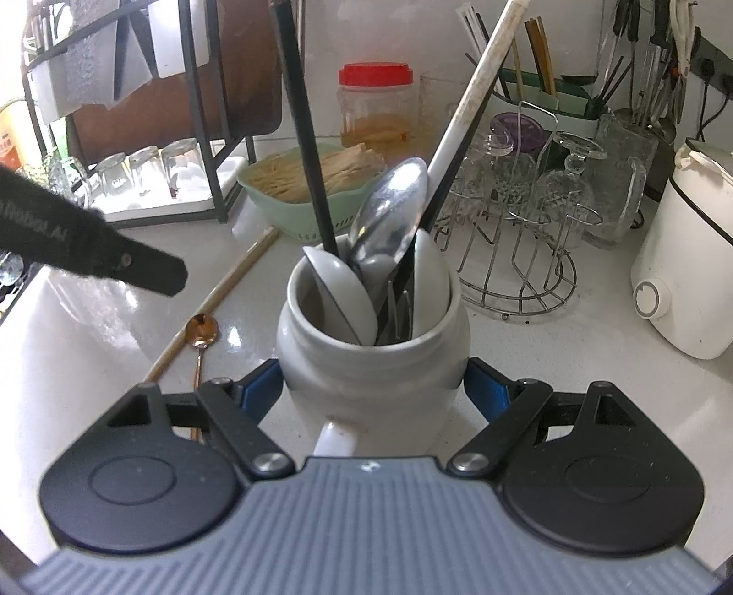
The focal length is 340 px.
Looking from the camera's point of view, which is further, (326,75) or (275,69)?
(326,75)

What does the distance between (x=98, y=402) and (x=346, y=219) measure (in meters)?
0.30

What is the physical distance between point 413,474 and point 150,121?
0.53 m

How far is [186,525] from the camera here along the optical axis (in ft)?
0.11

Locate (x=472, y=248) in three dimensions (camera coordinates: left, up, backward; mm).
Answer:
(-109, 37, -349)

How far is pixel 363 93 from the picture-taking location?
35.6 cm

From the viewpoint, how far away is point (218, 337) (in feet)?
0.86

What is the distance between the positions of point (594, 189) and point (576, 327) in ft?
0.47

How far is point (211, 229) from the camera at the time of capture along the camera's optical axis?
14.96 inches

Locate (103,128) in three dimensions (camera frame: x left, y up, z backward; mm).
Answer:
(414, 239, -360)

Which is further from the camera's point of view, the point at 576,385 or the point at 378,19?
the point at 378,19

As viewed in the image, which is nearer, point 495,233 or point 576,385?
point 576,385

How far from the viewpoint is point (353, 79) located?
350 millimetres

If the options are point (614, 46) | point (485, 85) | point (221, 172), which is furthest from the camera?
point (221, 172)

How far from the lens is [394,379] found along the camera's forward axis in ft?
0.33

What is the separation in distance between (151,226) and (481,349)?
1.416 ft

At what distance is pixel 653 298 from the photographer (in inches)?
9.48

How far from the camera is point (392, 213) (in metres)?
0.11

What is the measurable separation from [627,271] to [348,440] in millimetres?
399

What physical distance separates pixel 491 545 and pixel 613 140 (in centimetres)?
40.1

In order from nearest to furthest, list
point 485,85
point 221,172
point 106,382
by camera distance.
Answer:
point 485,85, point 106,382, point 221,172

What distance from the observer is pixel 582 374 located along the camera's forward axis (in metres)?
0.23

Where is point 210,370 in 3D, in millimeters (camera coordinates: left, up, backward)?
(126, -69, -238)
